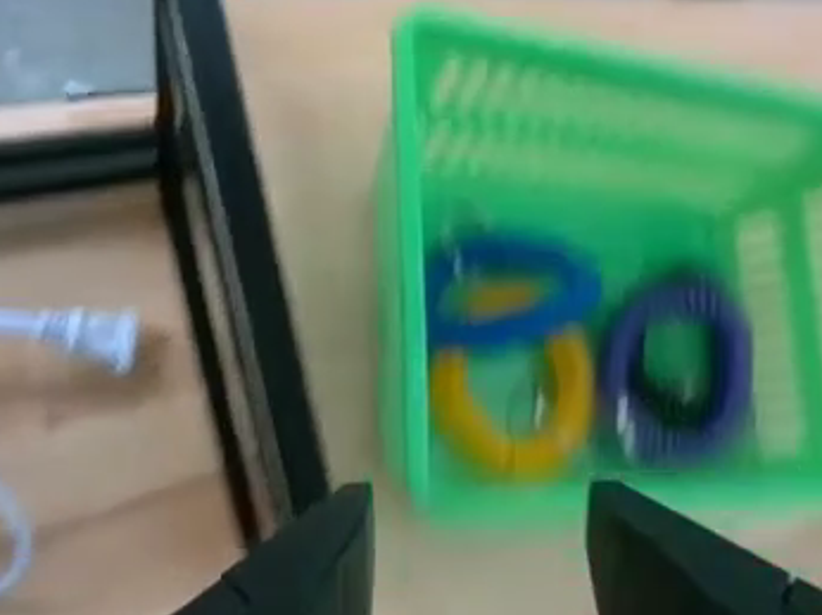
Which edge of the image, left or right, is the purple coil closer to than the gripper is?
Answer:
right
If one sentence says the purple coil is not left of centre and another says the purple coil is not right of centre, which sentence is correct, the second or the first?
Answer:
the first
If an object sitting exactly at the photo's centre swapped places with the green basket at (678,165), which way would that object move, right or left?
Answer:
right
